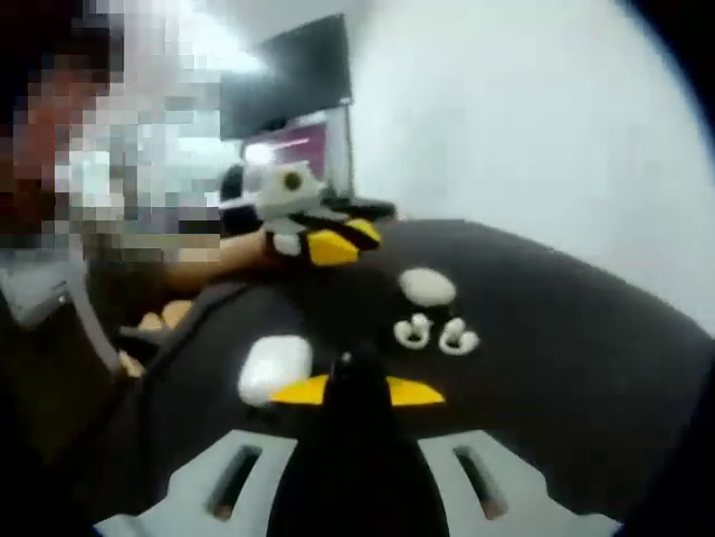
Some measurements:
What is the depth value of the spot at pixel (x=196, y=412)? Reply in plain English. Somewhere near 0.105 m.
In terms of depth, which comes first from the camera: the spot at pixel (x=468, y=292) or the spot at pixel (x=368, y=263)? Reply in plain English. I'd say the spot at pixel (x=468, y=292).
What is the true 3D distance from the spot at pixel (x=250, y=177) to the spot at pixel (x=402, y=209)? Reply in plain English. Somewhere around 1.078 m.
